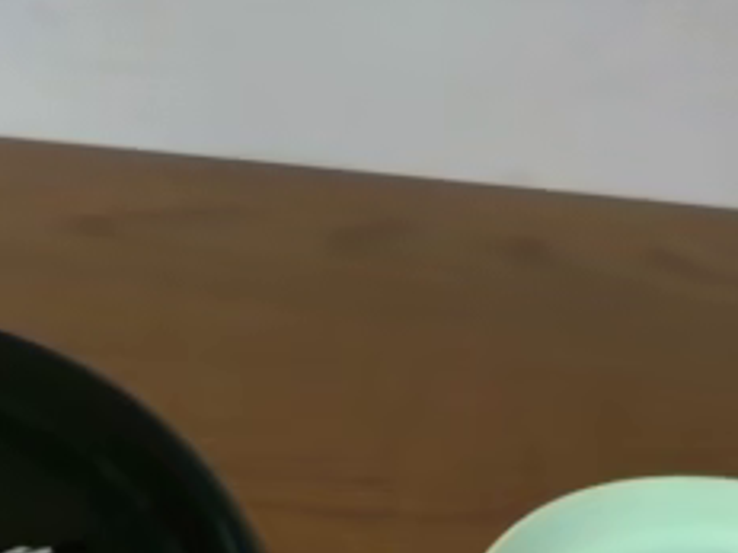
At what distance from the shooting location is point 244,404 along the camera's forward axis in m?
0.410

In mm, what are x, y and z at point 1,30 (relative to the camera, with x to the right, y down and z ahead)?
(-213, -143, 580)

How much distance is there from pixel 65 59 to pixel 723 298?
381 mm

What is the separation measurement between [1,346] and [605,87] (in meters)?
0.378

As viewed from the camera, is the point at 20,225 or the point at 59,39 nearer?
the point at 20,225

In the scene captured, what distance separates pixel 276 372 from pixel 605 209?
272 mm

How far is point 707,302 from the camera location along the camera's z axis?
1.772ft

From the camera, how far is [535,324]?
0.498 m

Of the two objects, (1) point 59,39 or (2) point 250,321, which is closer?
(2) point 250,321

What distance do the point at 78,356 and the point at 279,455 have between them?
10.1 centimetres

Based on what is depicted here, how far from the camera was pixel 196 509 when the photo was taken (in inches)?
13.42

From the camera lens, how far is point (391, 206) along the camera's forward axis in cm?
59.5

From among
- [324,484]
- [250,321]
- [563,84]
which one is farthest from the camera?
[563,84]

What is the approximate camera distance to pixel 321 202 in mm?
588

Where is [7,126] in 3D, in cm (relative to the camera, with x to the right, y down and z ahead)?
(-21.9, -9.1, 60.8)

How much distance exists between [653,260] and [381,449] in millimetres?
239

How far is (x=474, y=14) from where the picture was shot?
59.0cm

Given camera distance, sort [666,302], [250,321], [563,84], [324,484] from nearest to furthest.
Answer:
[324,484] < [250,321] < [666,302] < [563,84]

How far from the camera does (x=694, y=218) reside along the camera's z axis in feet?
2.060

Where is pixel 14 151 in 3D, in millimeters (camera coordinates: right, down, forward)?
(-211, -74, 594)

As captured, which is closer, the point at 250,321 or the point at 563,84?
the point at 250,321

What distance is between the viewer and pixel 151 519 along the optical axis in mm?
339

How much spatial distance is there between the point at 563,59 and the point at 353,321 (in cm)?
22.2
